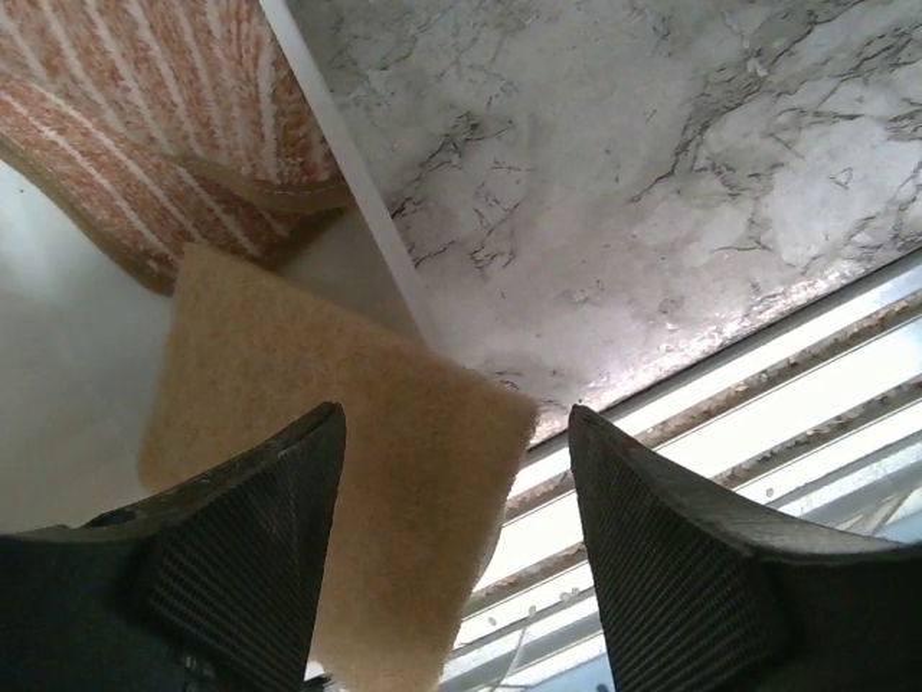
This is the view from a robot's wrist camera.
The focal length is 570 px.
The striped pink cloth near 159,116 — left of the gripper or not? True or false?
true
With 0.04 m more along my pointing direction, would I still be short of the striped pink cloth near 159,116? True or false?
true
